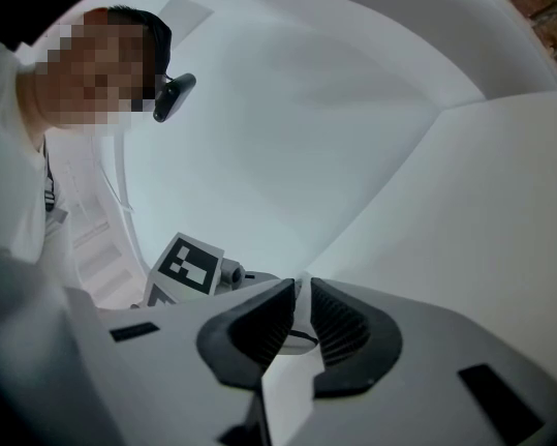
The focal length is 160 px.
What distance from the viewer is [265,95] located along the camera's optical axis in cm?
32.4

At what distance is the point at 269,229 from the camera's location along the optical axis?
0.528 m

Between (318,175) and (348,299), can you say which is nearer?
(348,299)

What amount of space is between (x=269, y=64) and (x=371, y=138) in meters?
0.313

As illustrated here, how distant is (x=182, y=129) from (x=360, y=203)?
0.667 m

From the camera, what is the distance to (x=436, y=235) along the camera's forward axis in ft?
0.401

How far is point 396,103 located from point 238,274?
421mm

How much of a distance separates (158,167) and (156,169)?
2.9 cm

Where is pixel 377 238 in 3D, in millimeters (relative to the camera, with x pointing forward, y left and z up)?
(249, -178, -32)

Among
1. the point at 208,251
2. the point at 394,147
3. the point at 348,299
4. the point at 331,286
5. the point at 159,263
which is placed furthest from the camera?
the point at 394,147

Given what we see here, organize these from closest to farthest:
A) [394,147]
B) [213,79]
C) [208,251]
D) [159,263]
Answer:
[159,263] < [208,251] < [394,147] < [213,79]

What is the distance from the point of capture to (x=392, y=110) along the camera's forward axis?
221 mm

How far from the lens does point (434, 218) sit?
133 mm

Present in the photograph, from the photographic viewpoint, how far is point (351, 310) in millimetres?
64

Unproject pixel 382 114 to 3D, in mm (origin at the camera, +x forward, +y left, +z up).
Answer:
(235, -215, 226)

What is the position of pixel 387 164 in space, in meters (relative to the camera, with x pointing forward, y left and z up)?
(0.285, -0.244, 0.130)

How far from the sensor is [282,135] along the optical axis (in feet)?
1.180

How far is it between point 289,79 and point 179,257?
16.18 inches

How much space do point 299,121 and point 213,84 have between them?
0.316 m

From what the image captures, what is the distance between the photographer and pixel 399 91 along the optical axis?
0.192 m

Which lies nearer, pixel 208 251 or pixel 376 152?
pixel 208 251

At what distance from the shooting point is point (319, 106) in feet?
0.936
